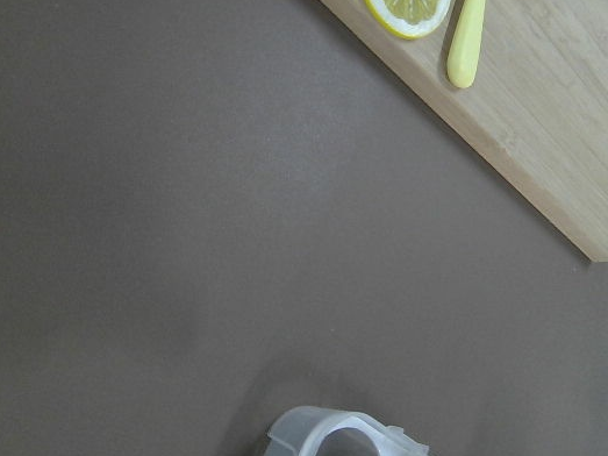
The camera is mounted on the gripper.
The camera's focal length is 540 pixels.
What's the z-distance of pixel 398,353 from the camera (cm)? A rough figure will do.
29

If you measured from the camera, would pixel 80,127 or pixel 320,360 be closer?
pixel 80,127

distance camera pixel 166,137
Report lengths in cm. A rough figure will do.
23

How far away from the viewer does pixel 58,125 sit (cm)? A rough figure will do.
21

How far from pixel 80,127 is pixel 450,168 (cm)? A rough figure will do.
21

